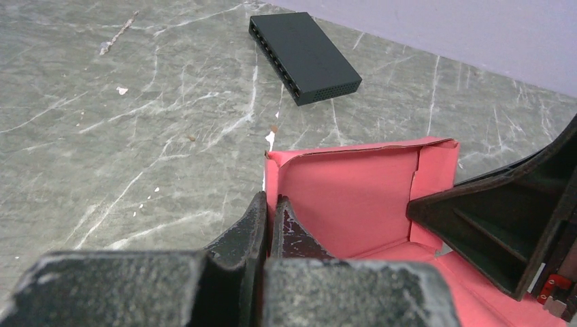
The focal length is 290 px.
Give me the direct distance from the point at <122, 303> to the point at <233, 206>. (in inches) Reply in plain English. The distance is about 10.4 in.
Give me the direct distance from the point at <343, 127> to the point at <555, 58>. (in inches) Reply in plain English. The distance is about 18.2 in.
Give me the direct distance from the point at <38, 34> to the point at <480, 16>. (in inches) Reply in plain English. The distance is about 25.3 in.
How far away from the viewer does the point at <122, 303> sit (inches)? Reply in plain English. It's about 1.2 in away.
